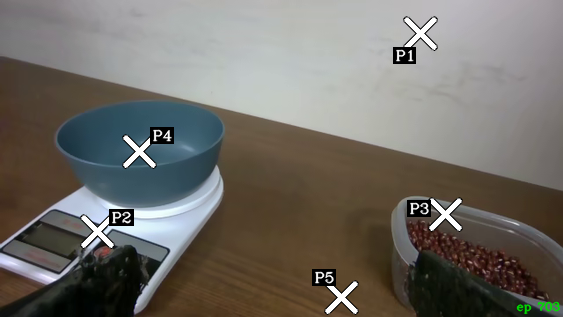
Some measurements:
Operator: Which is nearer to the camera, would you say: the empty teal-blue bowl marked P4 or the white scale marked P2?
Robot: the white scale
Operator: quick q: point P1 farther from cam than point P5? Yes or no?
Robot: yes
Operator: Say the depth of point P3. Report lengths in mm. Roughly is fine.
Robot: 311 millimeters
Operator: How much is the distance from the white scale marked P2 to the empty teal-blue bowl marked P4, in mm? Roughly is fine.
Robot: 126 millimeters
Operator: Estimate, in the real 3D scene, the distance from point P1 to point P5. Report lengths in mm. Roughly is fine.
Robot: 455 millimeters
